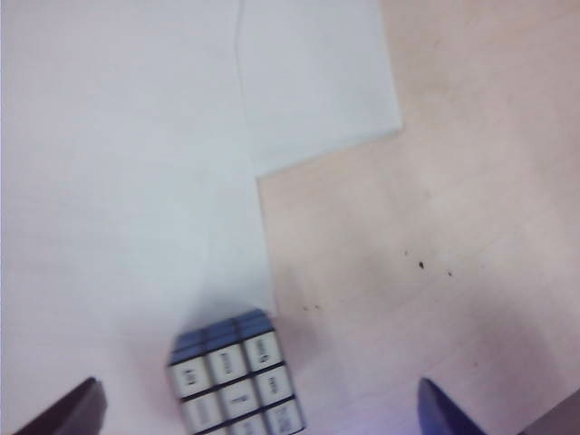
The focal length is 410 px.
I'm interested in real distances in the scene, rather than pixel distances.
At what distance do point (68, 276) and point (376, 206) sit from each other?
20.0cm

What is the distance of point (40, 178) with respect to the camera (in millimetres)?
237

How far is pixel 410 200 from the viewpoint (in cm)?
29.3

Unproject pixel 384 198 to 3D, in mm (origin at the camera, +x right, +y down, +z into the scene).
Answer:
(61, -14, 288)

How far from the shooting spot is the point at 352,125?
0.918 feet

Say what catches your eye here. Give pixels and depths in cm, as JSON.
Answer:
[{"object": "cube", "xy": [236, 383], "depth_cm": 21.1}]

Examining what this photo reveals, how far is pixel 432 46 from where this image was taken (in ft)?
0.96

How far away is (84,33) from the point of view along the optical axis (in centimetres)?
23.7

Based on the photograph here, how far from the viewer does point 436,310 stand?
0.984 ft

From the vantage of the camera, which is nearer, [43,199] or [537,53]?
[43,199]

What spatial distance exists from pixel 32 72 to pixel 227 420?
218mm

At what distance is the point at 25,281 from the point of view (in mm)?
238

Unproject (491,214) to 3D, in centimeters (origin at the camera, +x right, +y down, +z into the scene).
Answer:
(14.5, -0.3, 30.9)

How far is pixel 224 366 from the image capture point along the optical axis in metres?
0.21

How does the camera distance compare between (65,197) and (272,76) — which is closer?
(65,197)

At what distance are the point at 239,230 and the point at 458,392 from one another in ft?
0.66

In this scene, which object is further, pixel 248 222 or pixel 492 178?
pixel 492 178

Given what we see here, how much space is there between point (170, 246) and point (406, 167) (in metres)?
0.17
